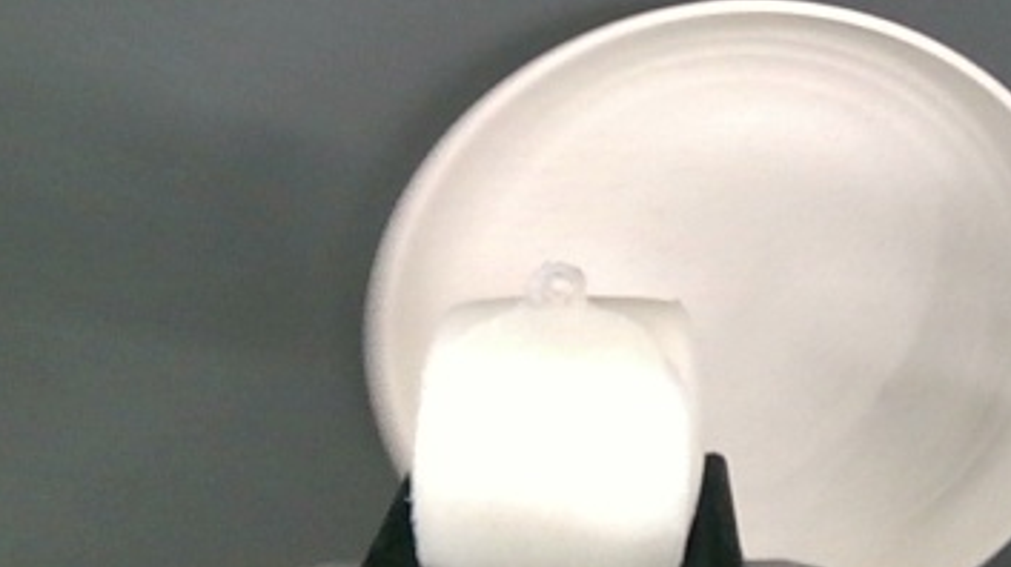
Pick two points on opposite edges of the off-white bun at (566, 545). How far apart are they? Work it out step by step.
True size ≈ 3.3 cm
Edges: (416, 545), (685, 545)
Apparent size = 685 - 416 = 269 px
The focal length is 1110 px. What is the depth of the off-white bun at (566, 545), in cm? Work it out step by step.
Depth = focal length * true size / apparent size = 1110 * 3.3 / 269 = 13.6 cm
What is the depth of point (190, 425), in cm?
33.2
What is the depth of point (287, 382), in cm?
32.8
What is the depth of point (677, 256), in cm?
31.2
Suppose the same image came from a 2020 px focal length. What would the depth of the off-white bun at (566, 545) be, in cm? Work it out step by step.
Depth = focal length * true size / apparent size = 2020 * 3.3 / 269 = 24.8 cm
